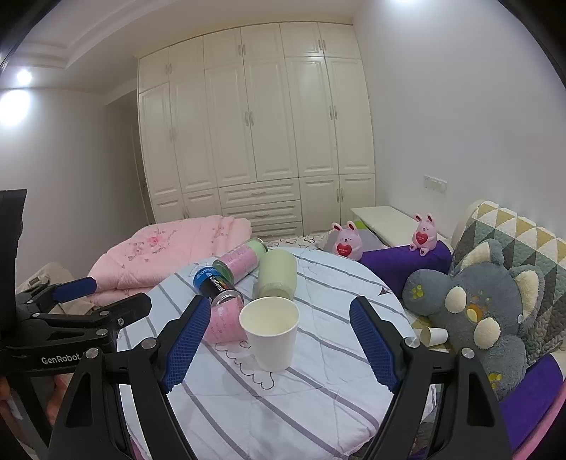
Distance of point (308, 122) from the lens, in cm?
182.1 cm
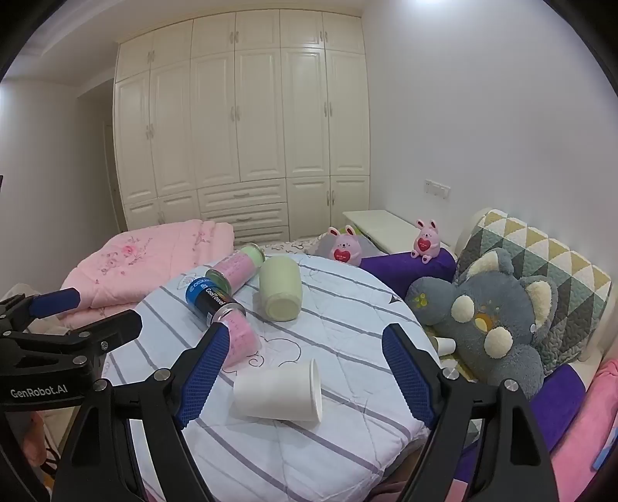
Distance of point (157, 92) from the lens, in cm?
135.3 cm
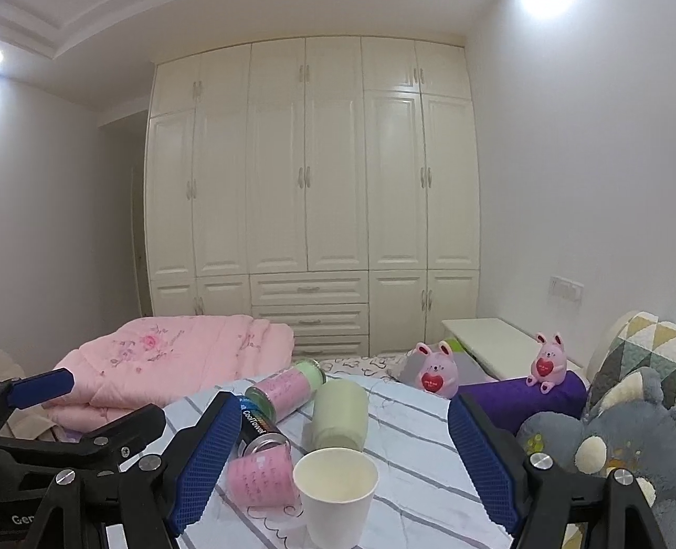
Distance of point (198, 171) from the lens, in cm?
202.1 cm
